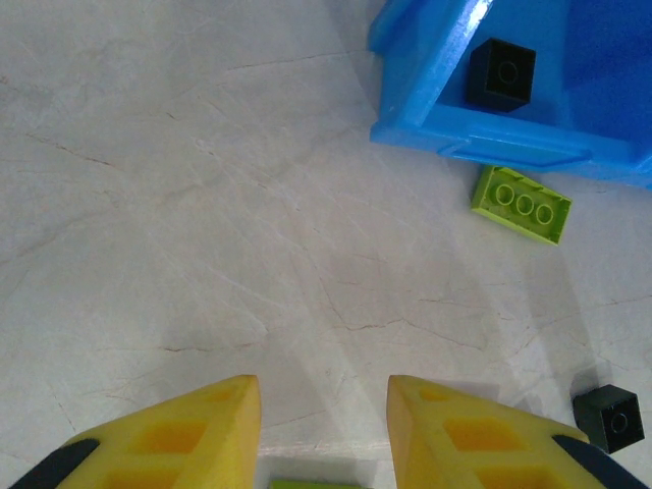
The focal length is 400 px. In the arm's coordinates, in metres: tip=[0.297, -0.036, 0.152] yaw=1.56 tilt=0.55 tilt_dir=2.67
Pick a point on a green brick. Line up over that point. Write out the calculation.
Green brick: at (507, 198)
Going straight down, the gripper lands at: (258, 317)
Gap right in the picture: about 0.154 m
Gap up in the picture: about 0.069 m
Picture right, in the arm's axes = (cos(yaw), sin(yaw)) = (cos(1.56), sin(1.56)) = (0.011, 1.000)
Picture up, in the arm's axes = (-sin(yaw), cos(yaw)) = (-1.000, 0.011)
Move = gap right * picture right + gap up * picture up = 0.154 * (0.011, 1.000) + 0.069 * (-1.000, 0.011) = (-0.067, 0.155) m
Goal = tip + move = (0.297, -0.036) + (-0.067, 0.155) = (0.230, 0.119) m
Length of the move = sqrt((-0.067)^2 + 0.155^2) = 0.169 m
Lined up to begin with (within 0.02 m)? 0.169 >= 0.02, so no
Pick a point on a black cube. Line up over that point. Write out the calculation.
Black cube: at (501, 68)
Going straight down, the gripper lands at: (258, 317)
Gap right in the picture: about 0.136 m
Gap up in the picture: about 0.139 m
Picture right, in the arm's axes = (cos(yaw), sin(yaw)) = (cos(1.56), sin(1.56)) = (0.011, 1.000)
Picture up, in the arm's axes = (-sin(yaw), cos(yaw)) = (-1.000, 0.011)
Move = gap right * picture right + gap up * picture up = 0.136 * (0.011, 1.000) + 0.139 * (-1.000, 0.011) = (-0.138, 0.138) m
Goal = tip + move = (0.297, -0.036) + (-0.138, 0.138) = (0.159, 0.102) m
Length of the move = sqrt((-0.138)^2 + 0.138^2) = 0.195 m
Lined up to begin with (within 0.02 m)? 0.195 >= 0.02, so no
